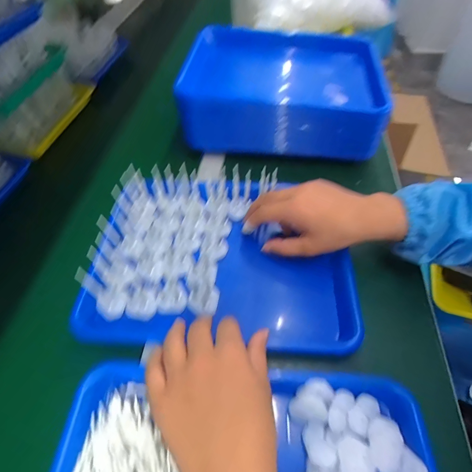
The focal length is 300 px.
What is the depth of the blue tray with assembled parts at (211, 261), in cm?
38.8
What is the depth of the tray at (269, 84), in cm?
55.9
